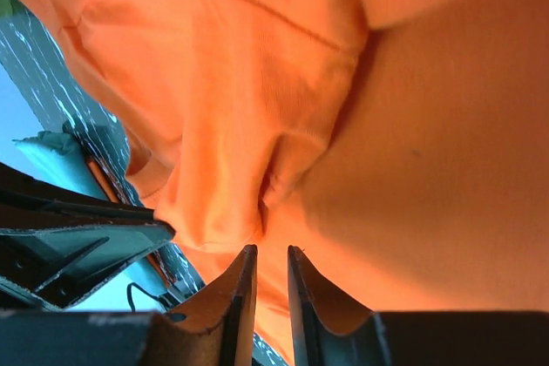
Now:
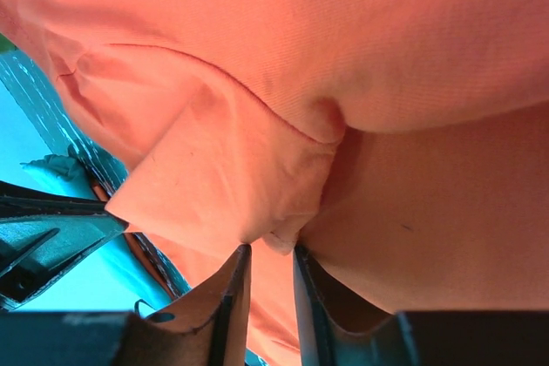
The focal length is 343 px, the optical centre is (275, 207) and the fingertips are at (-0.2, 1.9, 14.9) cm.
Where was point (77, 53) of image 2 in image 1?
[82, 1]
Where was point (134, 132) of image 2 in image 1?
[138, 86]
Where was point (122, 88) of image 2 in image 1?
[130, 34]
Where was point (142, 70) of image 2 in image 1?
[152, 10]
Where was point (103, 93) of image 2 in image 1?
[108, 42]
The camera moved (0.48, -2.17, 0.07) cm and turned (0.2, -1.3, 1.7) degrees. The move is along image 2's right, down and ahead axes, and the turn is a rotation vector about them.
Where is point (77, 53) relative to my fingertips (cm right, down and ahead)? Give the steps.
Match in image 1: (82, 1)
Lens distortion: small
Corrected for the turn = (82, 1) rotated by (-0.2, 1.3, -1.7) degrees = (87, 11)
Shift in y = 11 - 53 = -42 px
Pixels from centre = 11 - 207 = -196 px
Depth = (focal length · move down - pixels from centre · move ahead) / shift = (343 · (-2.17) - (-196) · 0.07) / (-42) = (-744.31 - (-13.72)) / (-42) = -730.59 / (-42) = 17.4 cm
Right of the camera ≈ -10.2 cm
Down from the camera ≈ -7.9 cm
From the fingertips = (right, down, depth) - fingertips = (-10.2, -7.9, 17.4) - (-0.2, 1.9, 14.9) = (-10.0, -9.8, 2.5) cm
Would closing now pinch that exact spot? no
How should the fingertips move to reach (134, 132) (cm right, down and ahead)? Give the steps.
Match in image 1: (138, 86)
Lens distortion: small
Corrected for the turn = (138, 86) rotated by (-0.2, 1.3, -1.7) degrees = (144, 92)
Shift in y = 92 - 132 = -40 px
Pixels from centre = 92 - 207 = -115 px
Depth = (focal length · move down - pixels from centre · move ahead) / shift = (343 · (-2.17) - (-115) · 0.07) / (-40) = (-744.31 - (-8.05)) / (-40) = -736.26 / (-40) = 18.4 cm
Right of the camera = (x - centre x) · depth / focal length = (134 - 275) · 18.4 / 343 = -7.6 cm
Down from the camera = (y - centre y) · depth / focal length = (132 - 207) · 18.4 / 343 = -4.0 cm
From the fingertips = (right, down, depth) - fingertips = (-7.6, -4.0, 18.4) - (-0.2, 1.9, 14.9) = (-7.4, -5.9, 3.5) cm
Would closing now pinch that exact spot? no
